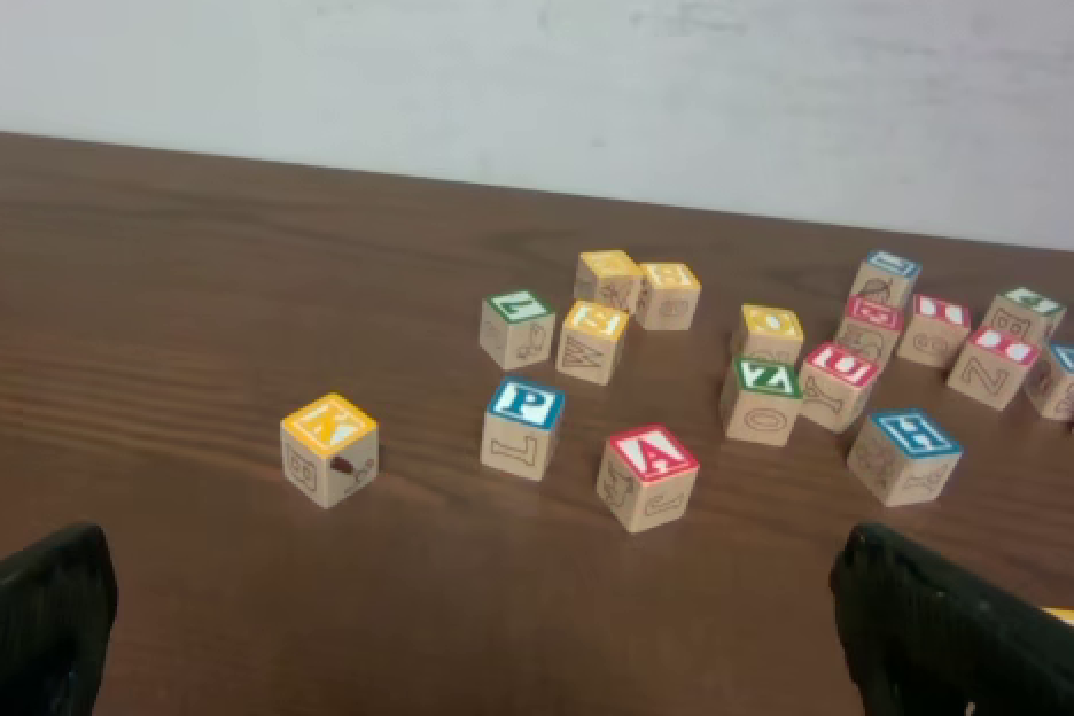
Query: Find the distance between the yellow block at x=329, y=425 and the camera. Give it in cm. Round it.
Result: approximately 31 cm
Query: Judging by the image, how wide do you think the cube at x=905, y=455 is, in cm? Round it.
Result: approximately 4 cm
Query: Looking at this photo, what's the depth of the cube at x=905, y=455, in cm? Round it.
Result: approximately 32 cm
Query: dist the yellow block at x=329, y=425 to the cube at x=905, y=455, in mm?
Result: approximately 249 mm
